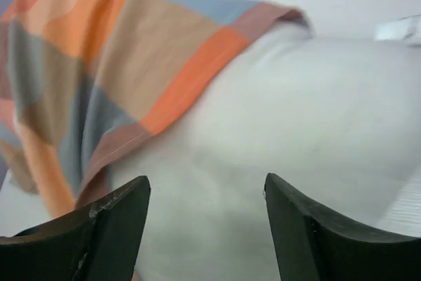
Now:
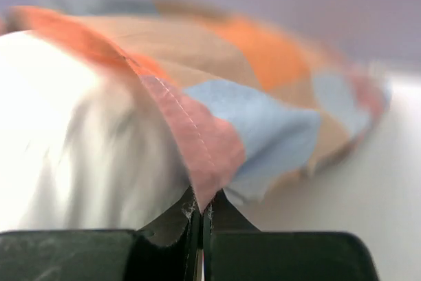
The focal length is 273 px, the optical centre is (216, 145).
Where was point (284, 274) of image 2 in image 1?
on the gripper
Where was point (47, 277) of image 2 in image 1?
on the gripper
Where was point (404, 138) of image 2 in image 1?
[350, 10]
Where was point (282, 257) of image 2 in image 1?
on the gripper
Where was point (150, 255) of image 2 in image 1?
on the gripper
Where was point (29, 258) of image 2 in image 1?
on the gripper
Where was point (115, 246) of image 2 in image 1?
on the gripper
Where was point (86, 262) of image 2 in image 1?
on the gripper
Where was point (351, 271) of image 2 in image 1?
on the gripper
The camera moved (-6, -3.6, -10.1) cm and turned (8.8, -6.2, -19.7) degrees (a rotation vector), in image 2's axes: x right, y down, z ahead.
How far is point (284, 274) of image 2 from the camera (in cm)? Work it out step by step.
Match in image 1: it moves with the camera, so can't triangulate
Depth ≈ 3.1 cm
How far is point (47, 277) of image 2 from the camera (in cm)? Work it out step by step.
Match in image 1: it moves with the camera, so can't triangulate
Depth ≈ 3.1 cm
